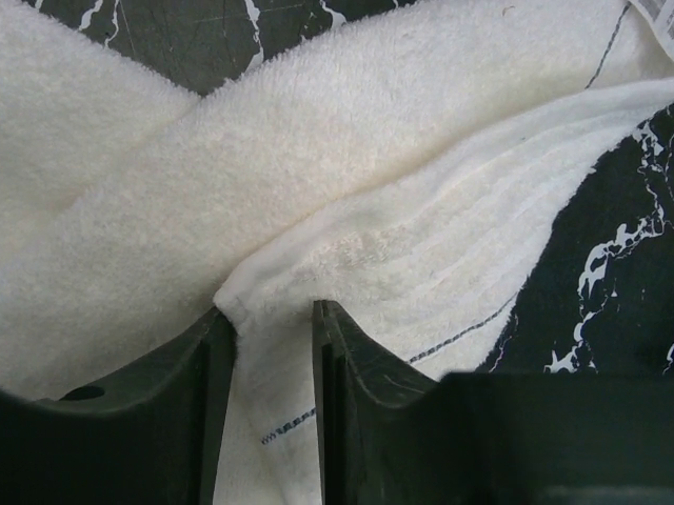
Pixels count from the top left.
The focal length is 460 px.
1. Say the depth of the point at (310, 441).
16.7 cm.
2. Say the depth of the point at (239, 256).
14.7 cm.
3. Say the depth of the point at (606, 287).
24.2 cm.
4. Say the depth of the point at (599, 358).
25.1 cm.
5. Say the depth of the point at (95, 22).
12.7 cm.
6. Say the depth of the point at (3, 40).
11.7 cm.
